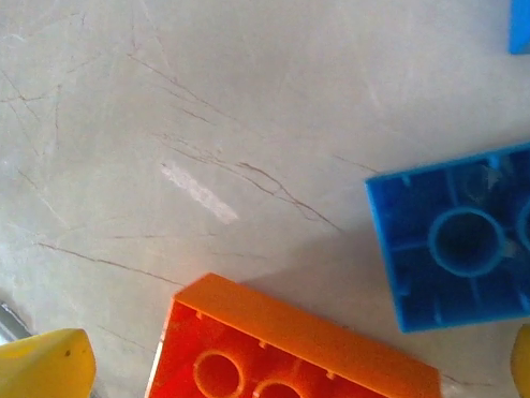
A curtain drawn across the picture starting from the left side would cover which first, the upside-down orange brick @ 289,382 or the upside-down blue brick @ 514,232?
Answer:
the upside-down orange brick
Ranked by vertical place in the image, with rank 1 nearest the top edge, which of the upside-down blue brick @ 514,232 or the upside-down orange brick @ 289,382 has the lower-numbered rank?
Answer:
the upside-down blue brick
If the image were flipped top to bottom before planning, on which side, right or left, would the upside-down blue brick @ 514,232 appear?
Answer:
right
